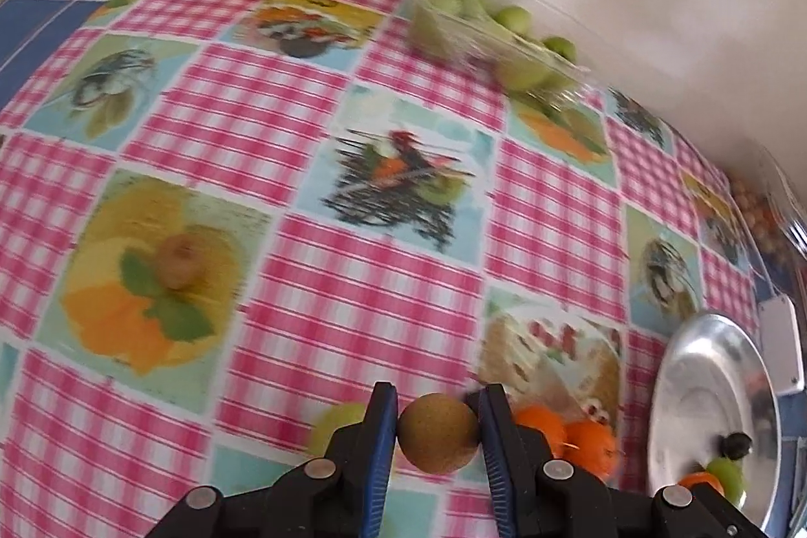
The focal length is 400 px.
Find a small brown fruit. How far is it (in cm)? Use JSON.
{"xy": [439, 436], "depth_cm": 10.3}
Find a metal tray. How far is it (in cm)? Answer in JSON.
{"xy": [712, 389], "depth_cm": 28.2}
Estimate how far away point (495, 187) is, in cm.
26.6
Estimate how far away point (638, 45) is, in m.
0.352
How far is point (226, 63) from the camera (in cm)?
22.5
